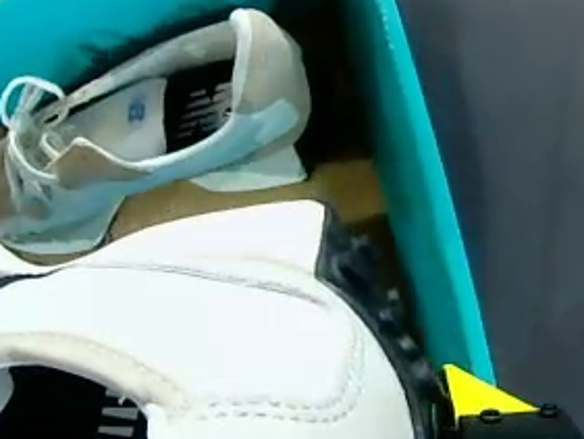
How far does the spot at (107,190) lie from the point of view of this shot in centimetres? 22.7 cm
Please identify which of the spot at (175,163) and the spot at (129,231) is nearest the camera. the spot at (175,163)
Say which is more distant from the camera: the spot at (406,217) or the spot at (549,354). the spot at (549,354)
please estimate depth for the spot at (100,221)
In centimetres, please. 29.8 cm
